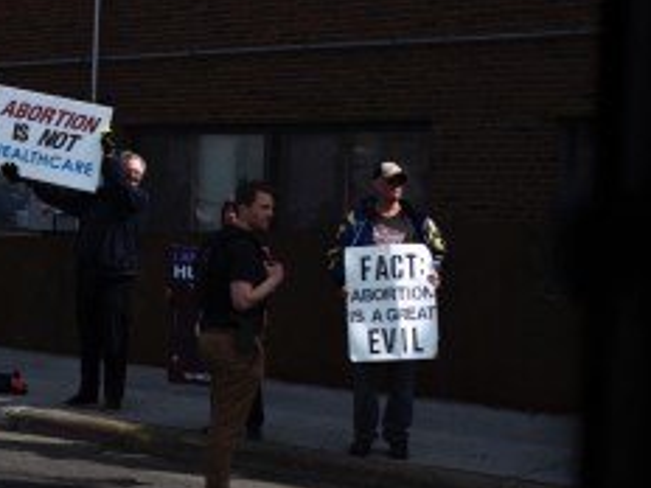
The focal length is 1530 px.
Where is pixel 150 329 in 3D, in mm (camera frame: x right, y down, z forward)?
(-1709, 833, 14886)

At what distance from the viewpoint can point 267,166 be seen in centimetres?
1424

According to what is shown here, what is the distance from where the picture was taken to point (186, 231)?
49.2ft

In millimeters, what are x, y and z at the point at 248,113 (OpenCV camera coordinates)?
(-725, -1226, 14311)

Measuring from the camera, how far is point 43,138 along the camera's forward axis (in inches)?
505

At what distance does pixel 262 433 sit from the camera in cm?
1060

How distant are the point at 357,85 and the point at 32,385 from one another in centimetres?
384

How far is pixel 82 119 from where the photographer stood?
12.7 m

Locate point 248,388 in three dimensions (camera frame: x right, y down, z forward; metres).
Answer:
(-0.40, 0.75, 7.92)

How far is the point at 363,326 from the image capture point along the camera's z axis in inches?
391

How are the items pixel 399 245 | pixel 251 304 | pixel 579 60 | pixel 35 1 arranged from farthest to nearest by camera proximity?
pixel 35 1, pixel 579 60, pixel 399 245, pixel 251 304

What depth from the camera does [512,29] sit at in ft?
40.9

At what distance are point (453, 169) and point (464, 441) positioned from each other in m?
3.04

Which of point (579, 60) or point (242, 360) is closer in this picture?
point (242, 360)

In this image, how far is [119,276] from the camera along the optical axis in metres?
11.3

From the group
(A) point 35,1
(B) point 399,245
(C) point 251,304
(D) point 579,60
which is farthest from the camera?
(A) point 35,1

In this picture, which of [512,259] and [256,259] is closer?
[256,259]

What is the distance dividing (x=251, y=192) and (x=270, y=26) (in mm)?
6184

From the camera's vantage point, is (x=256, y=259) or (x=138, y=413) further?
(x=138, y=413)

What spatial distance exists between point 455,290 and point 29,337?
5.39m

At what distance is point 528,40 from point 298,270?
119 inches

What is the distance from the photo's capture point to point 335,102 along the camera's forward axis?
13653mm

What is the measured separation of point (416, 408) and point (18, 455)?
3878 millimetres
